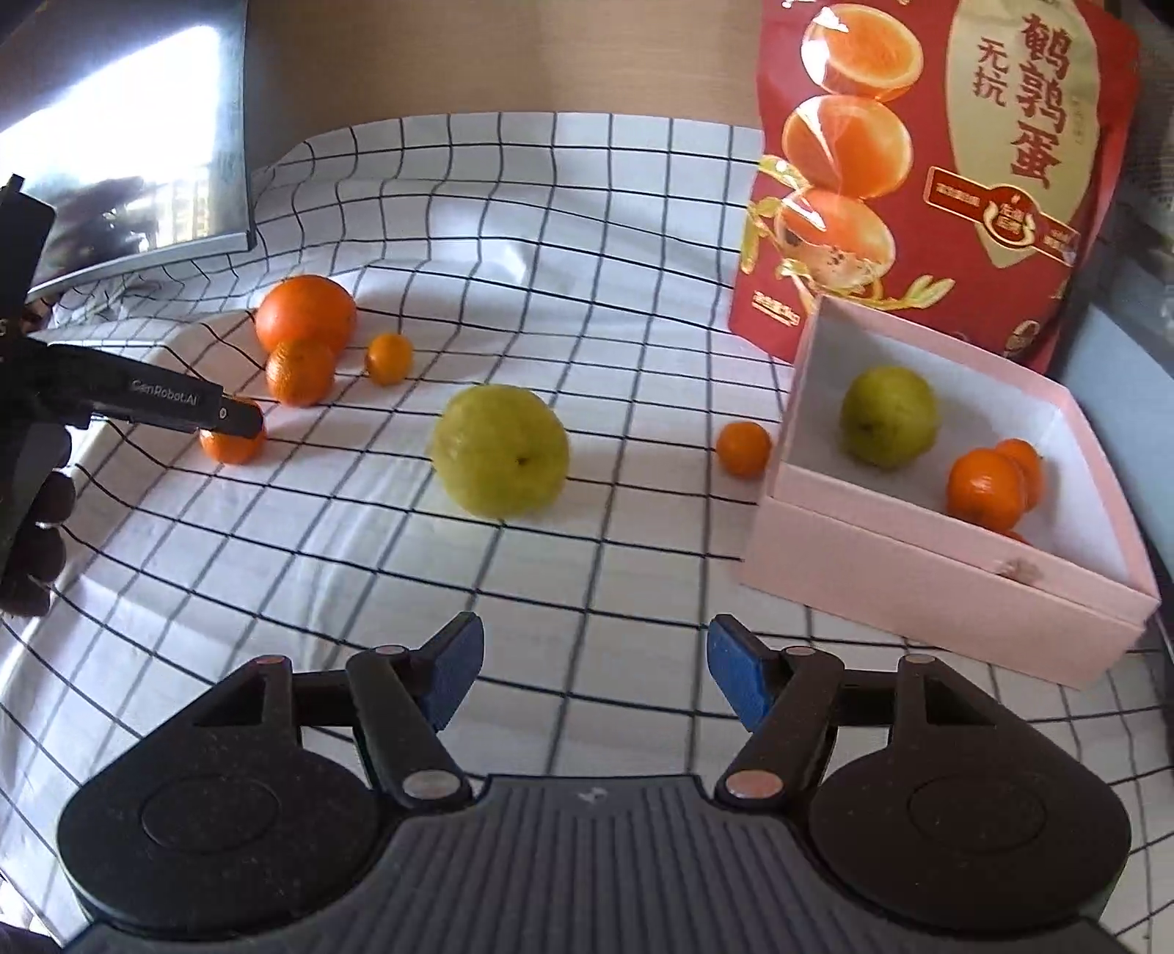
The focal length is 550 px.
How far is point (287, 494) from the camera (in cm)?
26.3
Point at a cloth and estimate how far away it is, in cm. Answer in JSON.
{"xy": [549, 243], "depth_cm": 37.8}
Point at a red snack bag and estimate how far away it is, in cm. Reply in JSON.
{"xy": [946, 169], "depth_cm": 23.6}
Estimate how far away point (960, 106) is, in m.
0.207
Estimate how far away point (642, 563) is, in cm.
24.0
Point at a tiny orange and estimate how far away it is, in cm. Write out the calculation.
Position in the image: (742, 450)
Edges: (731, 477), (753, 421)
Apparent size = √((753 − 731)² + (477 − 421)²) = 60 px
Real size ≈ 3.1 cm
Depth = focal length × real size ÷ apparent size = 550 × 3.1 ÷ 60 = 28.4 cm
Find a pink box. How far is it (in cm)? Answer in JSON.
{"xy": [946, 558], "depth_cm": 17.5}
